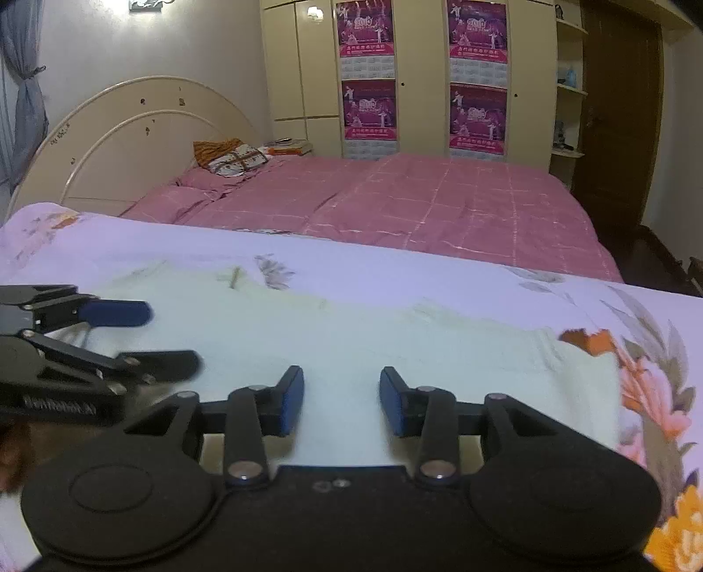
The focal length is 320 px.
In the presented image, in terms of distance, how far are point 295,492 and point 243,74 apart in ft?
8.008

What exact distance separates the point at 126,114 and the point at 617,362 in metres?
1.758

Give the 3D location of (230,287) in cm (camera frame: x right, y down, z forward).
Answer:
(-7.7, -0.8, 21.1)

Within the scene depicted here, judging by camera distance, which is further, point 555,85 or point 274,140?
point 274,140

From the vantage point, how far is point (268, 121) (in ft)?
7.129

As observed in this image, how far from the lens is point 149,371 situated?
14.9 cm

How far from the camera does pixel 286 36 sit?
1762 millimetres

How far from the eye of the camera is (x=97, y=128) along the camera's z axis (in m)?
0.964

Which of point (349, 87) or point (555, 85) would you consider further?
point (349, 87)

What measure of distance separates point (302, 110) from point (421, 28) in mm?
1065

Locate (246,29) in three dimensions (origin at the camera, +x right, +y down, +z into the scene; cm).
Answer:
(-69.4, -188.9, 162.4)

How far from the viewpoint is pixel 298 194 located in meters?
1.271

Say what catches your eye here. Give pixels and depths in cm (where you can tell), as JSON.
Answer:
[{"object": "sheet", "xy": [650, 352]}, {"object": "dark door", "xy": [620, 110]}, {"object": "pink checked cover", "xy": [418, 203], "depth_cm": 103.2}, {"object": "curved cream headboard", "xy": [132, 132], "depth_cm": 114.8}]

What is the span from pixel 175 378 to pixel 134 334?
2.84 inches

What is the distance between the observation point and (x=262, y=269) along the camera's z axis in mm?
226

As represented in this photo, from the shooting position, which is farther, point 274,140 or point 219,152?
point 274,140

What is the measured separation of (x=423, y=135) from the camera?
1.966 meters

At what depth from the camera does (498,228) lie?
2.864 ft
